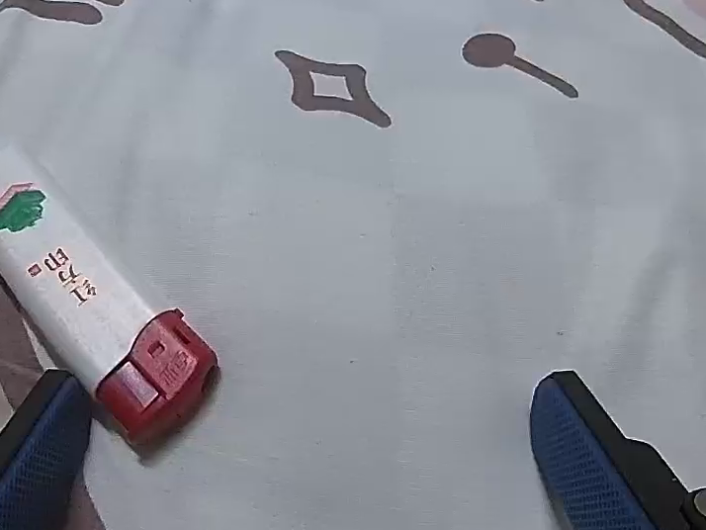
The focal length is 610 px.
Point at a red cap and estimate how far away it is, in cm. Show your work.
Location: (159, 383)
Endpoints: (131, 347), (188, 415)
Span in the image = √((188 − 131)² + (415 − 347)²) = 89 px
True span ≈ 1.6 cm
Depth = focal length × true span / span in the image = 610 × 1.6 / 89 = 11.0 cm
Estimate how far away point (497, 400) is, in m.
0.108
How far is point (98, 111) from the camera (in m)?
0.154
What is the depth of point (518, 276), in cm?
12.7
